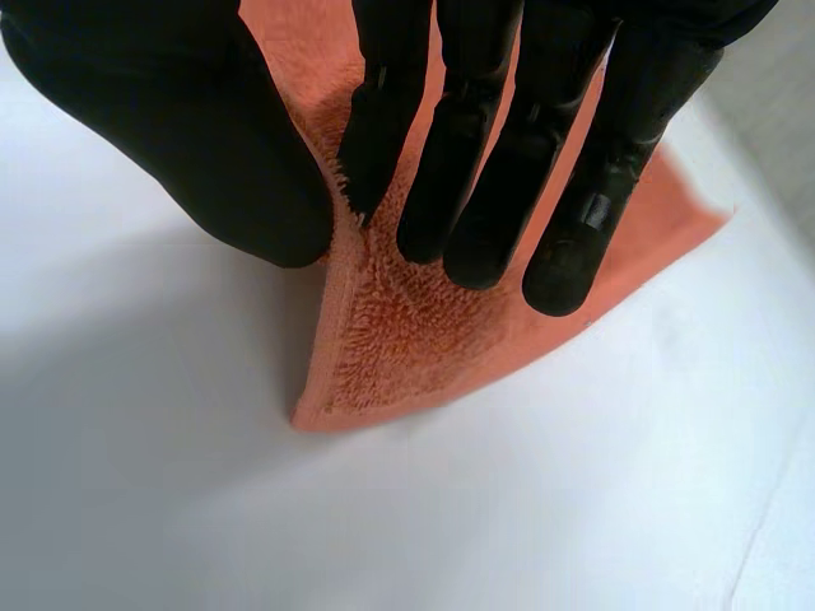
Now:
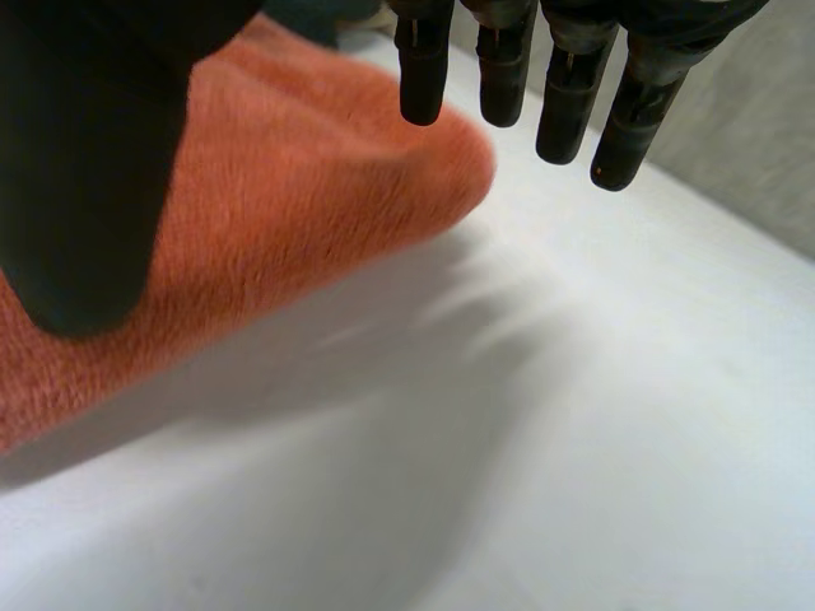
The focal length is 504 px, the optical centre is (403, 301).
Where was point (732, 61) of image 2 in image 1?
out of view
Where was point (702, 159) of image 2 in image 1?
out of view
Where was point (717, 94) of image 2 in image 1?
out of view
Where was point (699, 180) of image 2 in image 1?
out of view
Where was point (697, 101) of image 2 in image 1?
out of view
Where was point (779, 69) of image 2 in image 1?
out of view
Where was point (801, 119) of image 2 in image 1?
out of view
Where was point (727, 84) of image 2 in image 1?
out of view
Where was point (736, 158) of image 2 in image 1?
out of view
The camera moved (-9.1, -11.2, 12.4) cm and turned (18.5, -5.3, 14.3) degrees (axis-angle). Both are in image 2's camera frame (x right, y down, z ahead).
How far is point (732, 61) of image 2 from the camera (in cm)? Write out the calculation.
Same point in image 1: out of view, so can't triangulate
Estimated depth ~ 51.2 cm
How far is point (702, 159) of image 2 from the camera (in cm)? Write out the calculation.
Same point in image 1: out of view, so can't triangulate
Estimated depth ~ 55.1 cm
